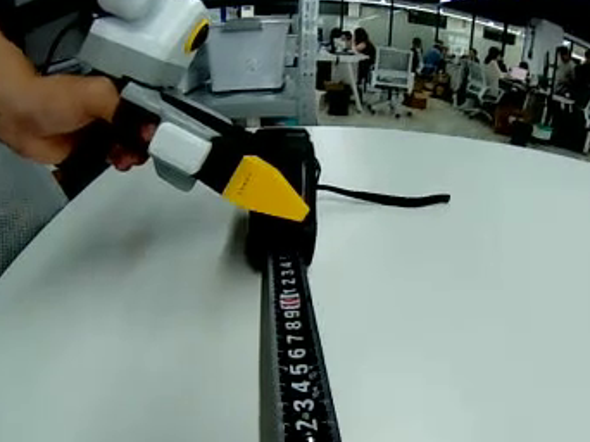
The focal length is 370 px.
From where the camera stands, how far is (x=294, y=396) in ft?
0.425

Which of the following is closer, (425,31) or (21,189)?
(21,189)

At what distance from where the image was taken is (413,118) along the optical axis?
4148 mm

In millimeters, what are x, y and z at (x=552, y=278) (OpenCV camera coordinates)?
(209, 38, 241)

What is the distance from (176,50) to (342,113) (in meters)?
4.248

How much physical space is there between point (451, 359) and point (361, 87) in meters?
4.635

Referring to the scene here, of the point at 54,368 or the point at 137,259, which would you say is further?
the point at 137,259

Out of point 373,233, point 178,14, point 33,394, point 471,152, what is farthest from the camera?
point 471,152

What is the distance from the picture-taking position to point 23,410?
0.141m

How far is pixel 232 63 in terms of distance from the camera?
3.830 ft

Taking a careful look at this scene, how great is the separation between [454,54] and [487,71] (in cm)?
132.3

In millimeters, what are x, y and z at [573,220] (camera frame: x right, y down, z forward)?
(327, -18, 343)

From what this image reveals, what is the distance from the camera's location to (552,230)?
1.035ft

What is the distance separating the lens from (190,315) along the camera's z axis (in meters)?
0.211

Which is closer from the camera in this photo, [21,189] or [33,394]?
[33,394]

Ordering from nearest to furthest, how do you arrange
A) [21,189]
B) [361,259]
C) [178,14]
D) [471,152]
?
[178,14]
[361,259]
[21,189]
[471,152]

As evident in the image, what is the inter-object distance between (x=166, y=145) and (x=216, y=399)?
13.7 cm

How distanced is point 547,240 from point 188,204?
0.354 meters

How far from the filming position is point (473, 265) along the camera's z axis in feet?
0.838

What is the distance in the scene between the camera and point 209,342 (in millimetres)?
191

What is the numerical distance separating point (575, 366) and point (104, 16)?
366mm

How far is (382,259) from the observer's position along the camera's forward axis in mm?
262

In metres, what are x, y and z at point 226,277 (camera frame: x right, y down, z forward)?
(-0.047, 0.037, 0.244)
